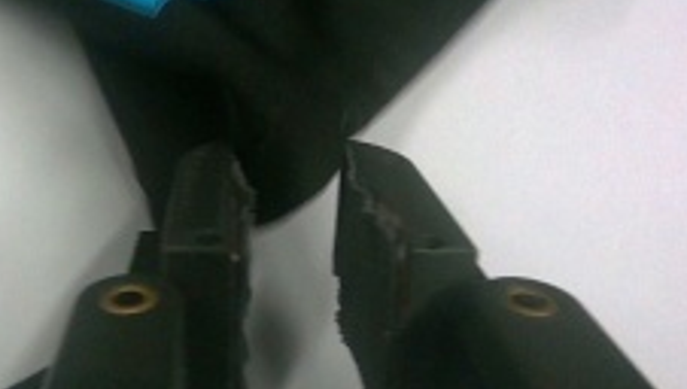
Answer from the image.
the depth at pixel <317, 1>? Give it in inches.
5.6 inches
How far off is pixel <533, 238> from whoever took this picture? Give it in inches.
5.8 inches
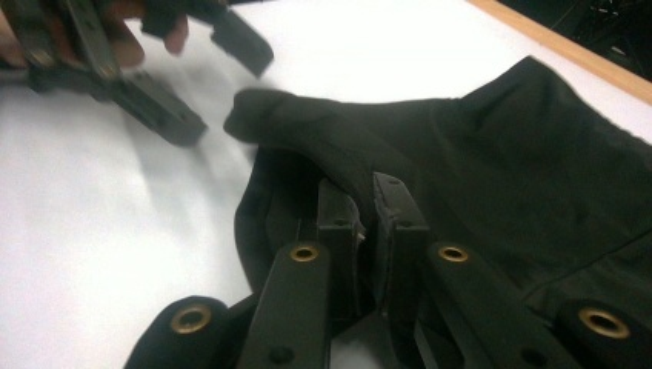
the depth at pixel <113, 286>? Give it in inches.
6.5 inches
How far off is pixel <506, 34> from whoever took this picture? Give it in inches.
15.0 inches
